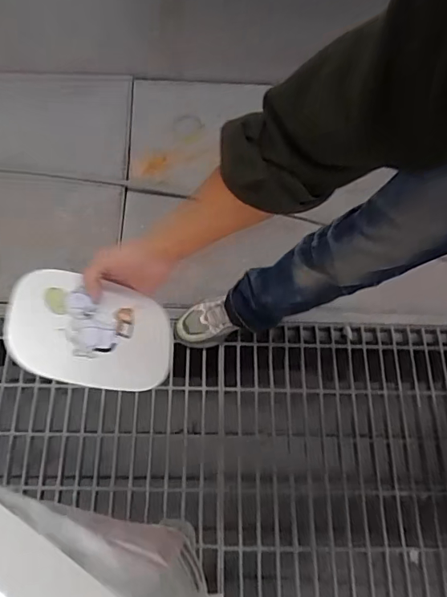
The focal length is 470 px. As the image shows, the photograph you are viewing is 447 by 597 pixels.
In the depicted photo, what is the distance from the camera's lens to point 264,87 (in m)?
1.450

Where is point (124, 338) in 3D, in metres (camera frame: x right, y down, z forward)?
(-0.118, 0.048, 0.557)

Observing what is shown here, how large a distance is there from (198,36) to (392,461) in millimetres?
1199

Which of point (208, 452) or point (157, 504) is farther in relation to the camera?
point (208, 452)

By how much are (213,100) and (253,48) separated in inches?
7.78

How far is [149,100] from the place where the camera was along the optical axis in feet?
4.527

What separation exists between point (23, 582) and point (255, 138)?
0.476m

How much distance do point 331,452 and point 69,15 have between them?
4.581ft

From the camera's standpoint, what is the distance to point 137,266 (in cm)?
56.3

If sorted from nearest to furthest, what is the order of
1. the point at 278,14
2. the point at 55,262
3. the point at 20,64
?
the point at 55,262, the point at 278,14, the point at 20,64

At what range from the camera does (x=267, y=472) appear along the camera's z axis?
128.7cm

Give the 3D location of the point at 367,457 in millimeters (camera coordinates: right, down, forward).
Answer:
(336, 372, 1097)

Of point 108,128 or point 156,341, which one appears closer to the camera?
point 156,341

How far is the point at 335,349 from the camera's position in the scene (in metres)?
1.165

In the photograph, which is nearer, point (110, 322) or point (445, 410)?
point (110, 322)

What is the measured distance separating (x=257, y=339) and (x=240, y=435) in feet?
1.069

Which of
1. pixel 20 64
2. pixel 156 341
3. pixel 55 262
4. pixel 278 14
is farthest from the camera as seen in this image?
pixel 20 64

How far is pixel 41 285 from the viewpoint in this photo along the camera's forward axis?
0.530 m

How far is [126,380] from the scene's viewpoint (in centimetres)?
53.1

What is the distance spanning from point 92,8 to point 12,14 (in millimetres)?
223

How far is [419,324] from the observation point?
46.91 inches

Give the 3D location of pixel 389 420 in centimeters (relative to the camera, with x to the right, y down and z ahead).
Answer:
(39.4, 29.0, 112.3)

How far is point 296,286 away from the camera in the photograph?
35.36 inches
